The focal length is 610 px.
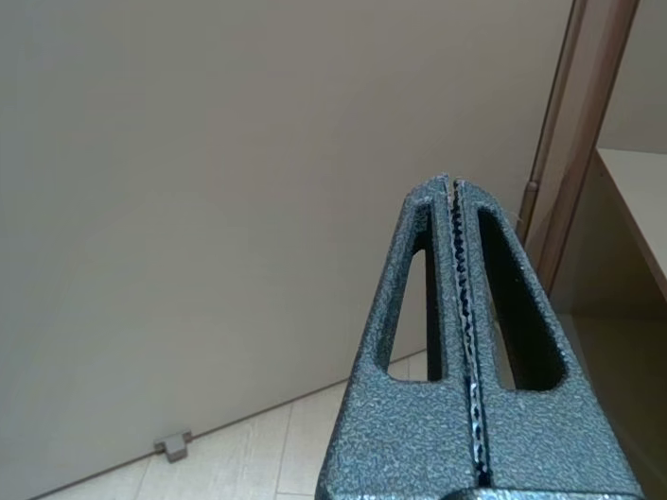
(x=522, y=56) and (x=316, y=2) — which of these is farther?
(x=522, y=56)

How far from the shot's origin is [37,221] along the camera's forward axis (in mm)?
651

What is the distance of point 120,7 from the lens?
0.565 m

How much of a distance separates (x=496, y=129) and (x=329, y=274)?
311 mm

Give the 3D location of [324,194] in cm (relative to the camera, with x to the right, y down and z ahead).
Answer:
(-0.9, -7.1, 78.0)

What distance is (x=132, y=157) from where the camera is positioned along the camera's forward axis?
0.653 meters

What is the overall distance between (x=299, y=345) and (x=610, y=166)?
513 millimetres

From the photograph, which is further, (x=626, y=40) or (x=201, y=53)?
(x=626, y=40)

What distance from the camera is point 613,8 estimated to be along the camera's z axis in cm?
72.4

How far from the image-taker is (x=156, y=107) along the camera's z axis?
2.069ft

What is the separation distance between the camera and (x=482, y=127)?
32.42 inches

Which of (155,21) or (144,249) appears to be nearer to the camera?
(155,21)

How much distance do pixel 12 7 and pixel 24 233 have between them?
22.7cm

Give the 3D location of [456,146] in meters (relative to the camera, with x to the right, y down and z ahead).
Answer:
(0.170, -0.142, 0.825)

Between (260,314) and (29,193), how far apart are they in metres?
0.333

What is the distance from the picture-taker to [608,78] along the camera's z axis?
2.554 ft

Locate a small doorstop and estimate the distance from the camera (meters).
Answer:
(173, 444), 0.908 meters

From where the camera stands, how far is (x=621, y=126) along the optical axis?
81.5cm
